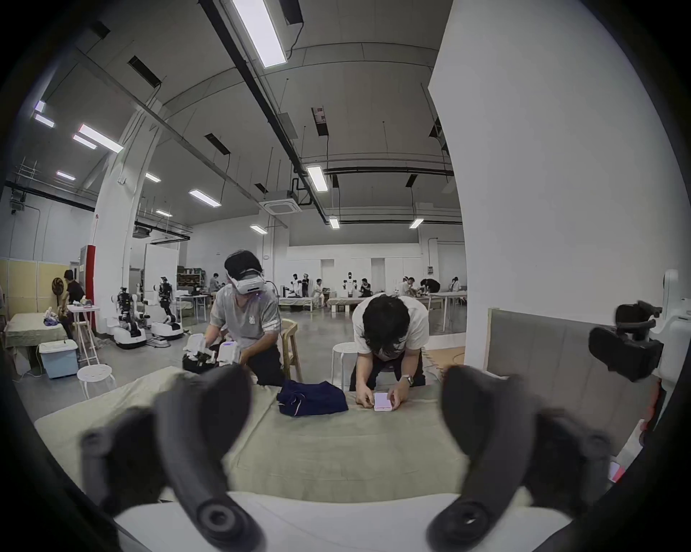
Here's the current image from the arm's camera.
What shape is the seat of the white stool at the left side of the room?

The seat of the stool is round.

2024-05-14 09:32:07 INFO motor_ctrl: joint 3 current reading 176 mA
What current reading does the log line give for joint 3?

176 mA

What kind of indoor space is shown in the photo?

A large workshop or lab hall

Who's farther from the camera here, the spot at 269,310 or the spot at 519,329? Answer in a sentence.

Depth comparison of the spot at 269,310 and the spot at 519,329: the farther is the spot at 269,310.

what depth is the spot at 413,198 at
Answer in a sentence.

The camera is separated from the spot at 413,198 by 926 cm.

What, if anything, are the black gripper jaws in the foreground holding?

Nothing

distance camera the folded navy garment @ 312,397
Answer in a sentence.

Relative to the camera, the folded navy garment @ 312,397 sits at a depth of 73 cm.

